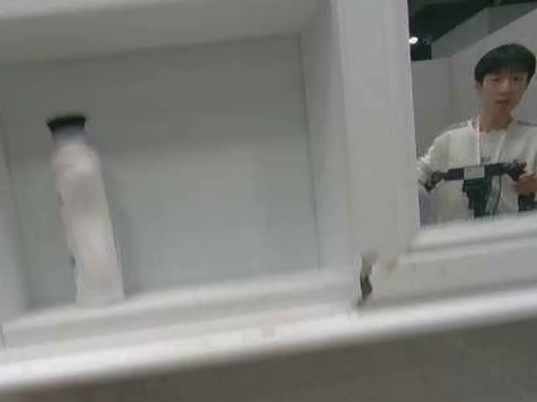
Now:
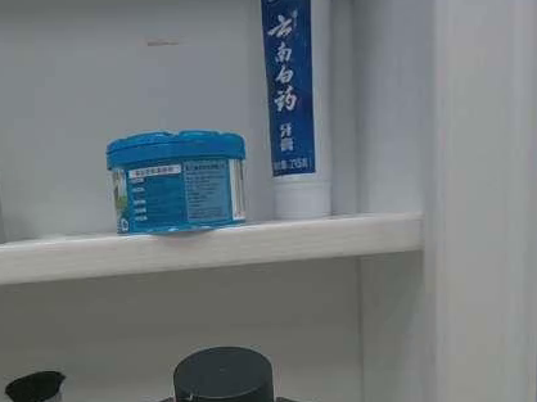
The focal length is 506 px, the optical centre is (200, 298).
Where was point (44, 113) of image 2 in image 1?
out of view
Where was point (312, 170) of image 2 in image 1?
out of view
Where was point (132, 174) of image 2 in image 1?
out of view
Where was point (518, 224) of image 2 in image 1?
out of view
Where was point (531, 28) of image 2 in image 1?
out of view
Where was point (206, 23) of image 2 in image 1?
out of view
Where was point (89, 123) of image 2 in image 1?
out of view
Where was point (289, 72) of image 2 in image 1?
out of view
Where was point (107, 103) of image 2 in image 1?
out of view
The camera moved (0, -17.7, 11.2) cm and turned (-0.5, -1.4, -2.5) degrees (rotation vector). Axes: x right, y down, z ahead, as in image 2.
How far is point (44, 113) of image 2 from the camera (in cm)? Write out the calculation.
Same point in image 1: out of view, so can't triangulate
Depth ~ 28.9 cm
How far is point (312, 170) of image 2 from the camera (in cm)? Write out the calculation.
Same point in image 1: out of view, so can't triangulate
Depth ~ 27.6 cm
